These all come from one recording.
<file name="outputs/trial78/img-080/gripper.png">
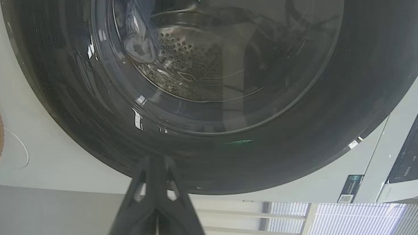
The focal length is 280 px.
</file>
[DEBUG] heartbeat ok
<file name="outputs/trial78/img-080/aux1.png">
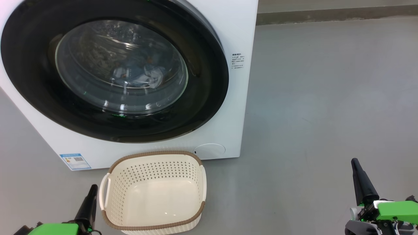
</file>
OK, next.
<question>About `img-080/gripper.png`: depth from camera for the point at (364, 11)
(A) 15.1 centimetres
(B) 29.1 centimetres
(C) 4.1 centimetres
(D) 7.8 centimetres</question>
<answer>B</answer>
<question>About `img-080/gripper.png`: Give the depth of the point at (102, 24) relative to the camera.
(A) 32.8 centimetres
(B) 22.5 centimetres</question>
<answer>A</answer>
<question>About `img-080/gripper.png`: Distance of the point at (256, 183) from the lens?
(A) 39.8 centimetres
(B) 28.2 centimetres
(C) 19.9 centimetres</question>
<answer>A</answer>
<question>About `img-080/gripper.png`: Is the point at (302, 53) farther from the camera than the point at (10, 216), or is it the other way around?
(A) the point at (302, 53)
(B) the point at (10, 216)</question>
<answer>B</answer>
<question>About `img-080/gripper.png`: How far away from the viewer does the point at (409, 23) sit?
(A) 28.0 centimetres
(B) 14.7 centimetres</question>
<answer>A</answer>
